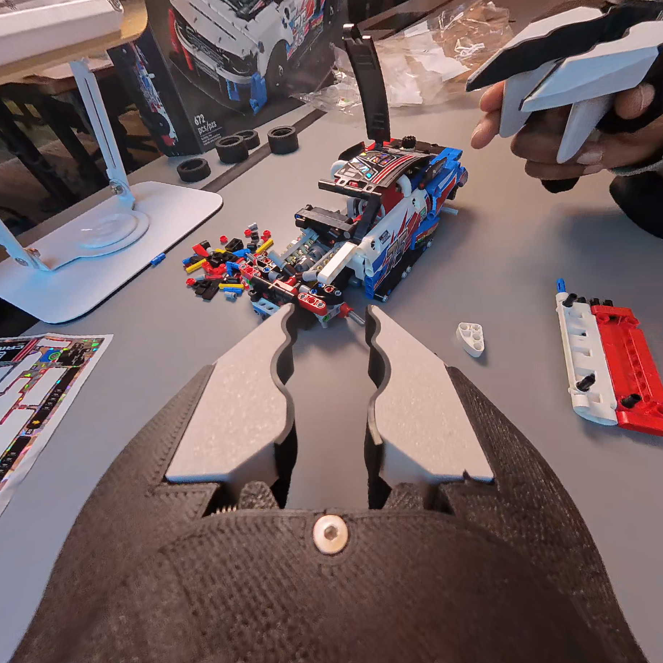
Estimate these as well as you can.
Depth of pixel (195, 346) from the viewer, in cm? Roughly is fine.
23 centimetres
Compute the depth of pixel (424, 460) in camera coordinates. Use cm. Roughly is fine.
7 centimetres
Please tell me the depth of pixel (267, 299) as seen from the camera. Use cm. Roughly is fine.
22 centimetres
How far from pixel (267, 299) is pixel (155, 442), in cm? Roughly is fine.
16 centimetres
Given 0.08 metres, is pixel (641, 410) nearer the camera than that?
no
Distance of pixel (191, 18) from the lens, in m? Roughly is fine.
0.38 metres
